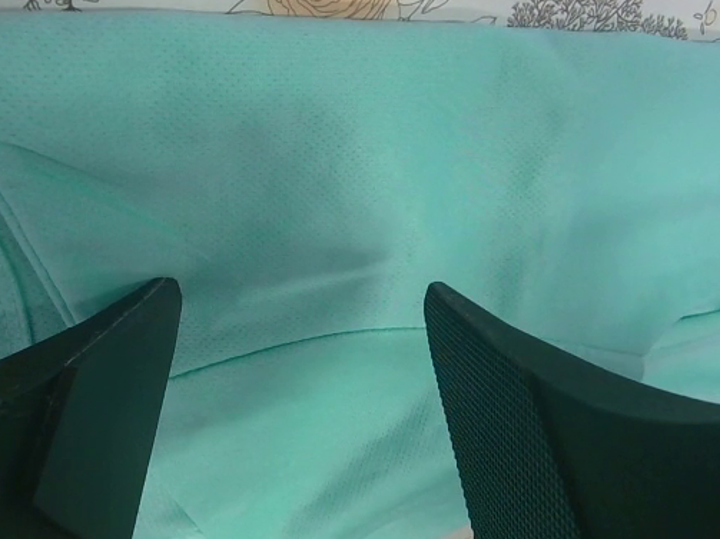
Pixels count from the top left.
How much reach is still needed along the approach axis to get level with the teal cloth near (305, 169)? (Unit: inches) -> 1.0
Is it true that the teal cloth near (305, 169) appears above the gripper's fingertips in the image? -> Yes.
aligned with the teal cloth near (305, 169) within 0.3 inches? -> No.
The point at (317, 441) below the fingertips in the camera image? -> Yes.
